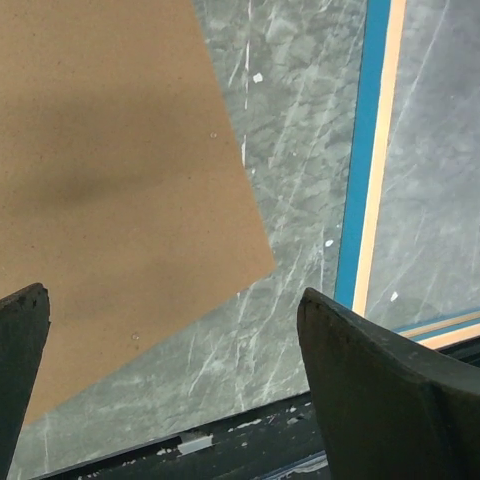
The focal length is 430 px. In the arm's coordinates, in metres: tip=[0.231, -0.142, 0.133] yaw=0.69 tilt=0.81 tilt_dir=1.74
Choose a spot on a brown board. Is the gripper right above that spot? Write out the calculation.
Brown board: at (4, 149)
Going straight down, the gripper lands at: (84, 233)
Error right in the picture: about -0.041 m
Error up in the picture: about 0.048 m
Picture right, in the arm's axes = (cos(yaw), sin(yaw)) = (cos(0.69), sin(0.69)) = (0.771, 0.637)
Picture up, in the arm's axes = (-sin(yaw), cos(yaw)) = (-0.637, 0.771)
Move = error right * picture right + error up * picture up = -0.041 * (0.771, 0.637) + 0.048 * (-0.637, 0.771) = (-0.062, 0.011) m
Goal = tip + move = (0.231, -0.142) + (-0.062, 0.011) = (0.169, -0.131) m
Length of the move = sqrt((-0.062)^2 + 0.011^2) = 0.063 m
Lined up (within 0.02 m)? 0.063 >= 0.02, so no
